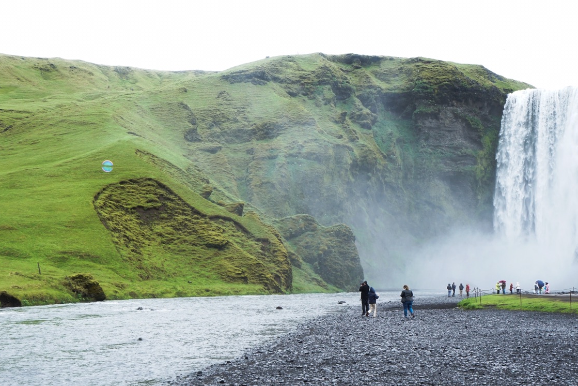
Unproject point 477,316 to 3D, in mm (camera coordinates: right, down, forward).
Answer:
(14958, 9947, 48560)

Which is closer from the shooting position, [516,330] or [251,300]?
[516,330]

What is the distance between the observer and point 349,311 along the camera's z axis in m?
58.9

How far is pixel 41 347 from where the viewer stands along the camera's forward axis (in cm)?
2920

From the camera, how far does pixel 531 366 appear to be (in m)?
23.2

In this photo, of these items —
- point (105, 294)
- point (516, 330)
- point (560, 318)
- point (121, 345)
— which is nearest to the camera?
point (121, 345)

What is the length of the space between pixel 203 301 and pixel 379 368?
54.0 m

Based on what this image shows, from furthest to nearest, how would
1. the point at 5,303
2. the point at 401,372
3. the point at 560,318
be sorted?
1. the point at 5,303
2. the point at 560,318
3. the point at 401,372

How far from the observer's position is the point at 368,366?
2365 cm

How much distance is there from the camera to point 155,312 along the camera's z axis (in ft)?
176

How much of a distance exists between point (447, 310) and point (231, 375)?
131ft

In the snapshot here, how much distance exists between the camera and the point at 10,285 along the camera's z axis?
199ft

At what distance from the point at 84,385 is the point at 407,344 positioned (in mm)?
16778

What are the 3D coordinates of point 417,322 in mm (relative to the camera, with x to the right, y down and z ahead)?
(9274, 9552, 43989)

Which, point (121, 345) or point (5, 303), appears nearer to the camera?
point (121, 345)

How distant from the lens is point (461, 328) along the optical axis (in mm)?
39088

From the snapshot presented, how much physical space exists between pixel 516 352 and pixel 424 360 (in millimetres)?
5006

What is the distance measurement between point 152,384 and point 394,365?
967cm

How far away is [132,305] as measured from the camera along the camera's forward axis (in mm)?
62103

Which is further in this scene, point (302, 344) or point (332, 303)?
point (332, 303)

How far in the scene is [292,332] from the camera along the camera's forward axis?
123 feet

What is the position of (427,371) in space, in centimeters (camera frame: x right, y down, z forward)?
(512, 669, 2238)

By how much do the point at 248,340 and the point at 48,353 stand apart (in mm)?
11090
